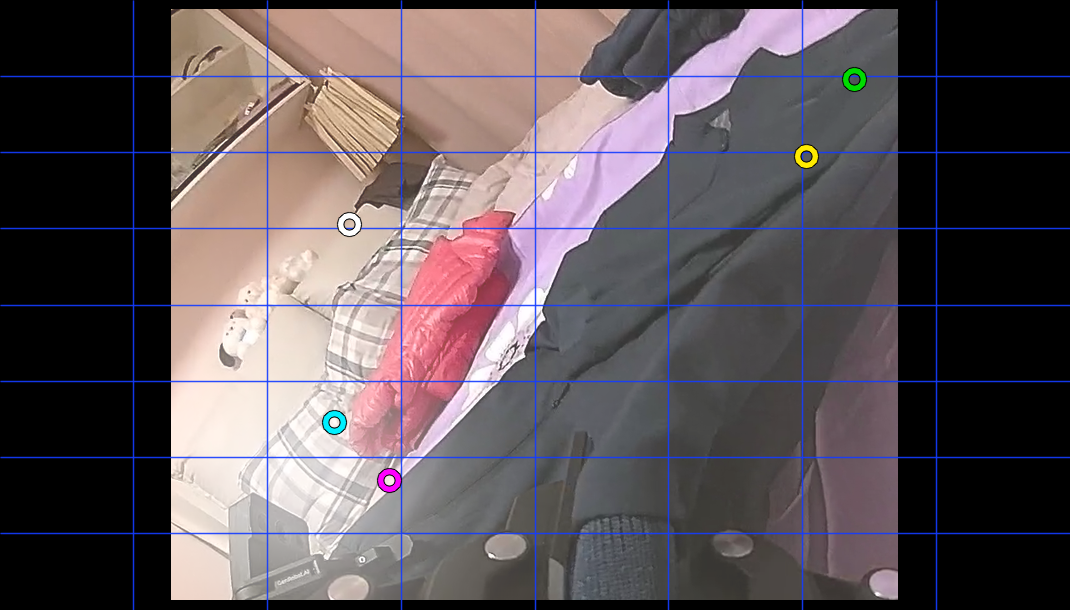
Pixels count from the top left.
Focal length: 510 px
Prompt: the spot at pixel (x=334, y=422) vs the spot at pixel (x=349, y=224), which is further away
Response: My answer is the spot at pixel (x=349, y=224).

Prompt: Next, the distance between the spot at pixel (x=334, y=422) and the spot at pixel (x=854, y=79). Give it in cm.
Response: Close to 121.5cm.

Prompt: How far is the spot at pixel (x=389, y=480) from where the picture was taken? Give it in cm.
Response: Roughly 103.1cm.

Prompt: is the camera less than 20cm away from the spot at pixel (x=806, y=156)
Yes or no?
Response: no

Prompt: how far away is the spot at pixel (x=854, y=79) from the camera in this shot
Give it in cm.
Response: Maybe 31.4cm.

